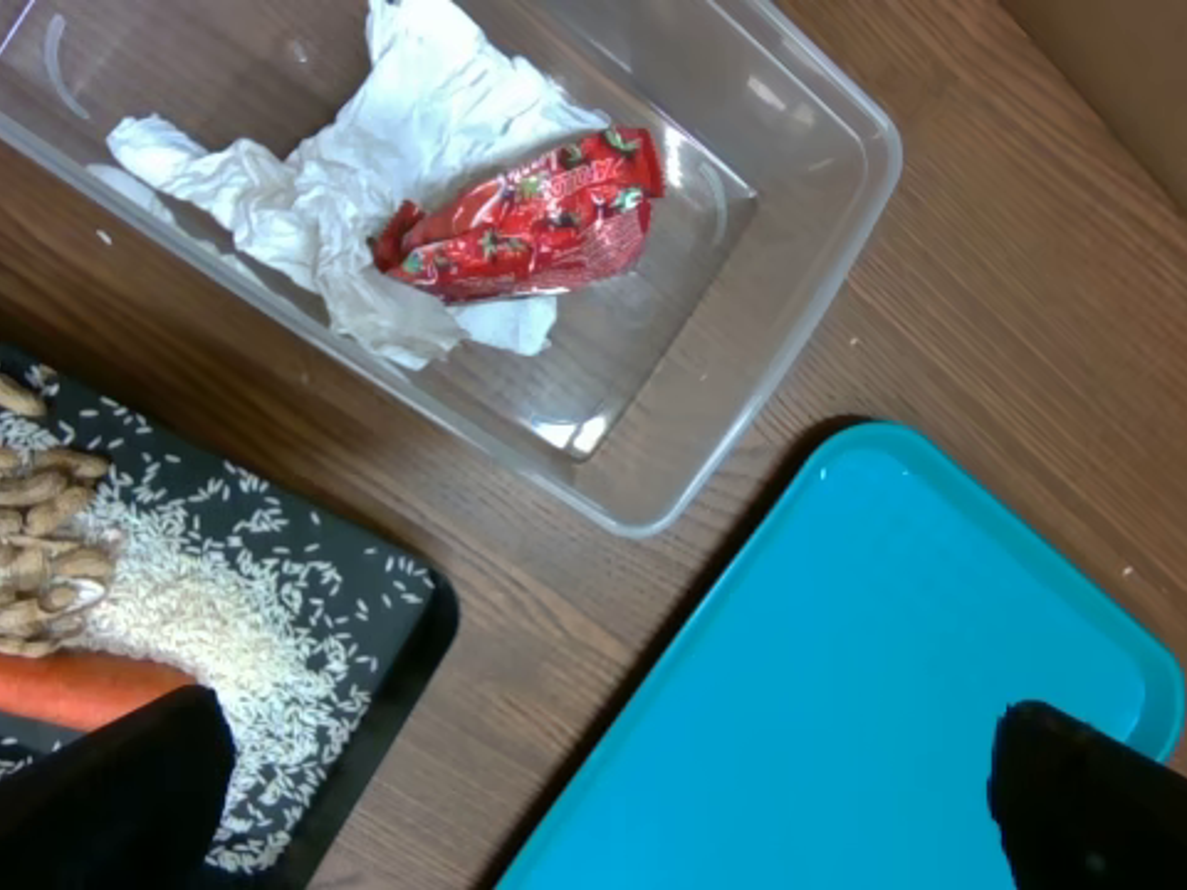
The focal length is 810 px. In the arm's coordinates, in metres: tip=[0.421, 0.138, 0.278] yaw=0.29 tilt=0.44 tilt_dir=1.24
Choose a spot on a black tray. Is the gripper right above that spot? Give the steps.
Black tray: at (404, 616)
Going straight down, the gripper lands at: (449, 459)
Offset right in the image ~ -0.021 m
Offset up in the image ~ -0.072 m
Image right, in the arm's axes = (cos(yaw), sin(yaw)) = (cos(0.29), sin(0.29)) = (0.958, 0.286)
Image up, in the arm's axes = (-sin(yaw), cos(yaw)) = (-0.286, 0.958)
Move = offset right * image right + offset up * image up = -0.021 * (0.958, 0.286) + (-0.072) * (-0.286, 0.958) = (0.000, -0.075) m
Target = tip + move = (0.421, 0.138) + (0.000, -0.075) = (0.421, 0.063) m
Distance to move = sqrt(0.000**2 + (-0.075)**2) = 0.075 m
Lined up (within 0.02 m)? 0.075 >= 0.02, so no
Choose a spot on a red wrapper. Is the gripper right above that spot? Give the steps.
Red wrapper: at (542, 231)
Going straight down, the gripper lands at: (449, 459)
Offset right in the image ~ 0.032 m
Offset up in the image ~ 0.095 m
Image right, in the arm's axes = (cos(yaw), sin(yaw)) = (cos(0.29), sin(0.29)) = (0.958, 0.286)
Image up, in the arm's axes = (-sin(yaw), cos(yaw)) = (-0.286, 0.958)
Move = offset right * image right + offset up * image up = 0.032 * (0.958, 0.286) + 0.095 * (-0.286, 0.958) = (0.003, 0.100) m
Target = tip + move = (0.421, 0.138) + (0.003, 0.100) = (0.424, 0.238) m
Distance to move = sqrt(0.003**2 + 0.100**2) = 0.100 m
Lined up (within 0.02 m)? 0.100 >= 0.02, so no
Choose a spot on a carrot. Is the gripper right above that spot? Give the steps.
Carrot: at (75, 690)
Going straight down, the gripper lands at: (449, 459)
Offset right in the image ~ -0.149 m
Offset up in the image ~ -0.087 m
Image right, in the arm's axes = (cos(yaw), sin(yaw)) = (cos(0.29), sin(0.29)) = (0.958, 0.286)
Image up, in the arm's axes = (-sin(yaw), cos(yaw)) = (-0.286, 0.958)
Move = offset right * image right + offset up * image up = -0.149 * (0.958, 0.286) + (-0.087) * (-0.286, 0.958) = (-0.118, -0.126) m
Target = tip + move = (0.421, 0.138) + (-0.118, -0.126) = (0.303, 0.012) m
Distance to move = sqrt((-0.118)**2 + (-0.126)**2) = 0.173 m
Lined up (within 0.02 m)? 0.173 >= 0.02, so no
